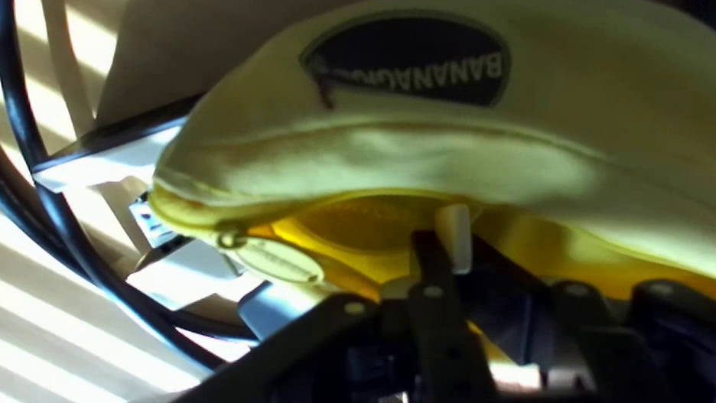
<question>How far does the camera sit from the purse at (548, 66) (inches)? Just the number.</question>
<answer>5.0</answer>
<question>Relative to the camera, is the small pale tile at (462, 238) nearer than the surface at (415, 130)? True or false?</question>
<answer>False</answer>
<question>closer one? the surface at (623, 81) / the surface at (492, 234)</question>
<answer>surface at (623, 81)</answer>
<question>i need the depth for the surface at (147, 352)
I need it in inches. Just the number.</question>
<answer>9.2</answer>
<question>Is the surface at (459, 243) farther from the camera than the surface at (713, 13), or is it the other way around?</question>
<answer>surface at (713, 13)</answer>
<question>What's the camera's distance to the surface at (399, 393) (inches)? Just the number.</question>
<answer>5.0</answer>
<question>Measure how far the purse at (548, 66) and the small pale tile at (462, 238) are from each other. I need it in inches. Just the number.</question>
<answer>1.9</answer>
